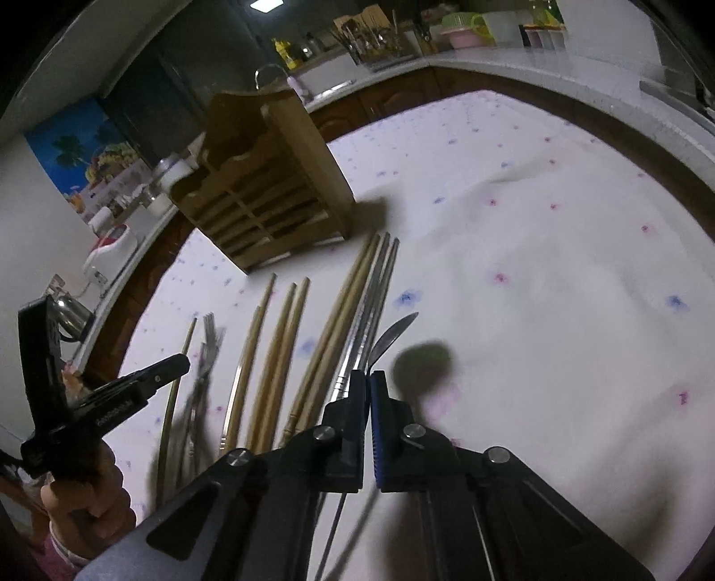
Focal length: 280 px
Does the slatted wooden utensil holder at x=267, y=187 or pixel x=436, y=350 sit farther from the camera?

the slatted wooden utensil holder at x=267, y=187

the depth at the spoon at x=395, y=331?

6.0 inches

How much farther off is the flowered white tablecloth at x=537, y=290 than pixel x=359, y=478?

2.5 inches

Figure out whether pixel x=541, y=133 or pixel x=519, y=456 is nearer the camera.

pixel x=519, y=456

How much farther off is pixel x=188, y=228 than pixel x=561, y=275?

43.7 inches

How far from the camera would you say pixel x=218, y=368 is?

8.5 inches

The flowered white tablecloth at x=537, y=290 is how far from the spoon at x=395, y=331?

3.3 inches

